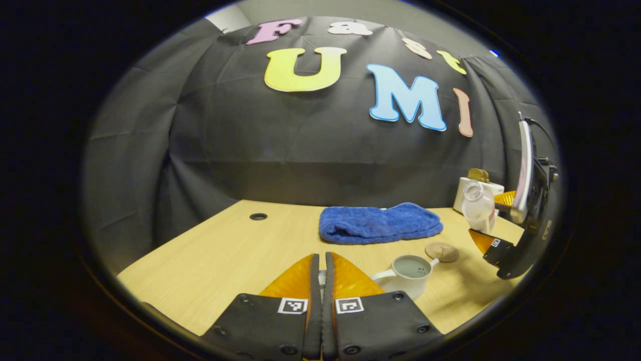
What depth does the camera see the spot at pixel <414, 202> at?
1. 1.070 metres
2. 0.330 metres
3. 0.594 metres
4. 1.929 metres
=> 3
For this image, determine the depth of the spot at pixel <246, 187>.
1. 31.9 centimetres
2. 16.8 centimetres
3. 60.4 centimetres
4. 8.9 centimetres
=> 3
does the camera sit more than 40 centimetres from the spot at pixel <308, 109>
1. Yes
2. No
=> 1
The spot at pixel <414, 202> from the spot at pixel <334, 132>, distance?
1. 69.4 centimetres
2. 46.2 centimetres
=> 2
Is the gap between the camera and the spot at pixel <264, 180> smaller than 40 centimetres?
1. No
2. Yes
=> 1
